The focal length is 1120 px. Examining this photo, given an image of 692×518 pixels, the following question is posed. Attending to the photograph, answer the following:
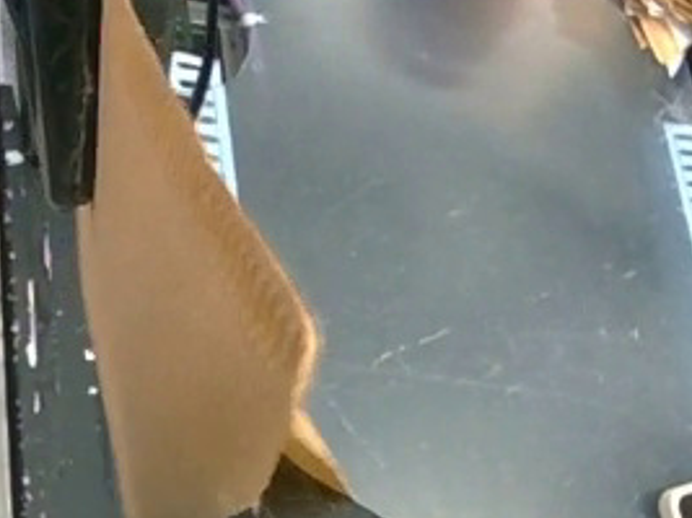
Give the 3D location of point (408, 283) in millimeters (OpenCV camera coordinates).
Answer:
(30, 13, 640)

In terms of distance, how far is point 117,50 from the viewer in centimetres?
13.3

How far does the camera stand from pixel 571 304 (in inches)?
27.91

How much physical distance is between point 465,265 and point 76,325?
24.5 cm

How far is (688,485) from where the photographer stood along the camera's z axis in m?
0.714

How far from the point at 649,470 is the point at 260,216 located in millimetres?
277

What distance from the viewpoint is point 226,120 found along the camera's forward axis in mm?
601

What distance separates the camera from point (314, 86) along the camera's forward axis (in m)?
0.645

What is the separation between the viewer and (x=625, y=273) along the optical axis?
0.746 m

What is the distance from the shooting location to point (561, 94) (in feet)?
2.508

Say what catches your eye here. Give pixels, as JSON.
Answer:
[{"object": "filter", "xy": [198, 304]}]

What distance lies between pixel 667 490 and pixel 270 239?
0.277m

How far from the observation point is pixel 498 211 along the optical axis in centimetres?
69.8

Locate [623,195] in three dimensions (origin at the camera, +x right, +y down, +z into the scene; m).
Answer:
(0.165, -0.040, 0.768)
